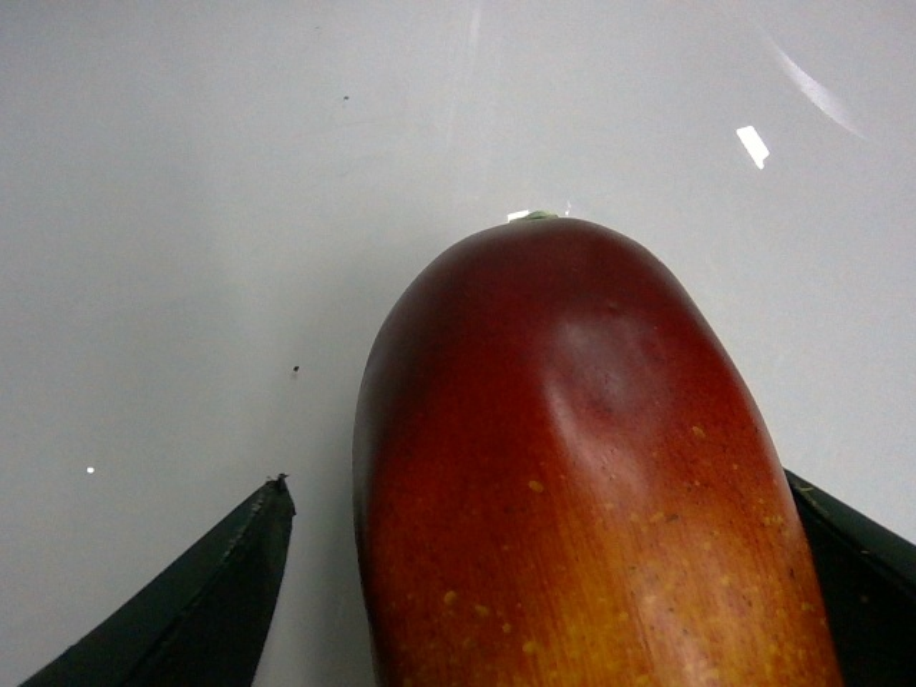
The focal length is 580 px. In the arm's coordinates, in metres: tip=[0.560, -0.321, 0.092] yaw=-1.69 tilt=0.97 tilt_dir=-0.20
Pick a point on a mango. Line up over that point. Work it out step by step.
Mango: at (573, 474)
Going straight down, the gripper lands at: (522, 482)
Error right in the picture ≈ 0.000 m
Error up in the picture ≈ -0.006 m
Picture right, in the arm's axes = (cos(yaw), sin(yaw)) = (cos(-1.69), sin(-1.69)) = (-0.119, -0.993)
Picture up, in the arm's axes = (-sin(yaw), cos(yaw)) = (0.993, -0.119)
Move = error right × picture right + error up × picture up = 0.000 × (-0.119, -0.993) + (-0.006) × (0.993, -0.119) = (-0.006, 0.001) m
Goal = tip + move = (0.560, -0.321) + (-0.006, 0.001) = (0.554, -0.320) m
Distance to move = √((-0.006)² + 0.001²) = 0.006 m
Already lined up (within 0.02 m)? 0.006 < 0.02, so yes
